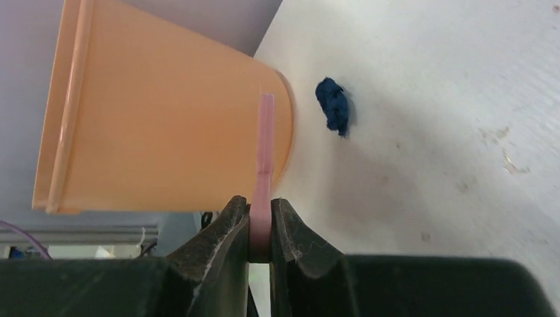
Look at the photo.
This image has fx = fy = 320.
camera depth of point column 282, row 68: 43.1 cm.
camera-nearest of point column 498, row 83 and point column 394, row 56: Point column 498, row 83.
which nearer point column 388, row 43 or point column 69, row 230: Point column 388, row 43.
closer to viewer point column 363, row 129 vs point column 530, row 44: Point column 530, row 44.
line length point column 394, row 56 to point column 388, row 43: 1.6 cm.
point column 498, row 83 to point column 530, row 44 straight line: 2.8 cm.
